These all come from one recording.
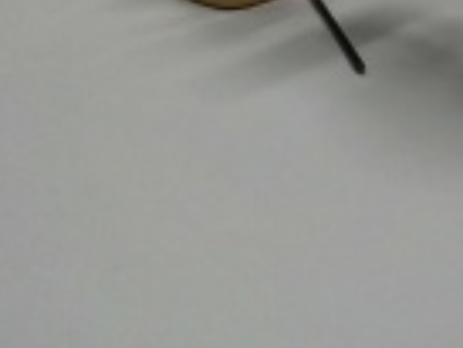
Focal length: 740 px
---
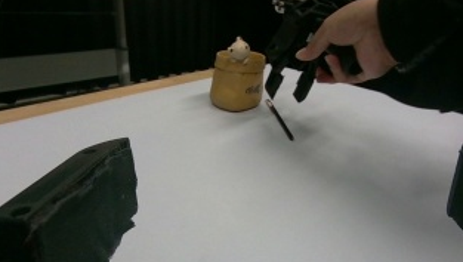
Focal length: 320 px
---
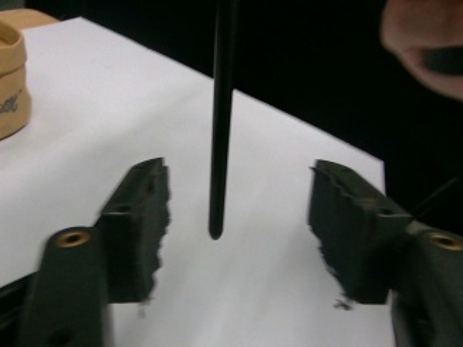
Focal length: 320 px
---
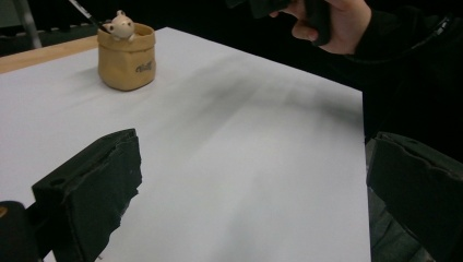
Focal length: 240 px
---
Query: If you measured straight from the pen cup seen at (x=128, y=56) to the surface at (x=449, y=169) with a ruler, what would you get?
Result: about 0.347 m
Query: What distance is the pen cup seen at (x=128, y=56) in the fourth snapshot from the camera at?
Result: about 0.323 m
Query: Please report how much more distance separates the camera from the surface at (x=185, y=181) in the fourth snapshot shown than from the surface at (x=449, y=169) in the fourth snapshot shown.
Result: about 0.180 m
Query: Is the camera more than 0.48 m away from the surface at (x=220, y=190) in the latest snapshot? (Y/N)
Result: N
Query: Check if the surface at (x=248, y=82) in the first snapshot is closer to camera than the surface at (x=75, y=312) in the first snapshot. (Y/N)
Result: N
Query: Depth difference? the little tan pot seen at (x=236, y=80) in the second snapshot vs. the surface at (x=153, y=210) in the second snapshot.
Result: about 0.194 m
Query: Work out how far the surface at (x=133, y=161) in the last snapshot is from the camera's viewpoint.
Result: about 0.080 m
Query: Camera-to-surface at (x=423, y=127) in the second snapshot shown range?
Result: about 0.481 m
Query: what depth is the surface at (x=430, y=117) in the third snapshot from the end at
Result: about 0.524 m
